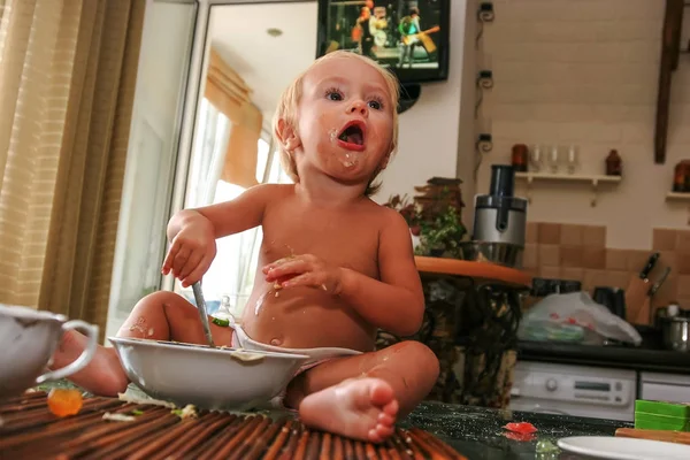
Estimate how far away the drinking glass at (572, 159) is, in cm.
330.1
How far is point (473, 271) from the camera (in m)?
1.81
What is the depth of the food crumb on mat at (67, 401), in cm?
49.4
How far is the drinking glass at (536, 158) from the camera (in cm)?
334.4
